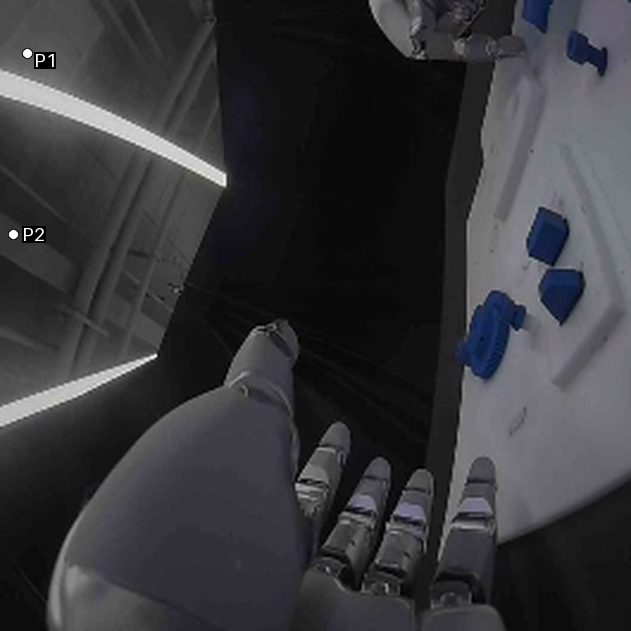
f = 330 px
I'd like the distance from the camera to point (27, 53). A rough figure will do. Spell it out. one hundred forty-six centimetres
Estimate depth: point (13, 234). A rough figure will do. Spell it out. one hundred fifty-three centimetres
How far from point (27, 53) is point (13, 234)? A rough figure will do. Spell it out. one hundred eleven centimetres
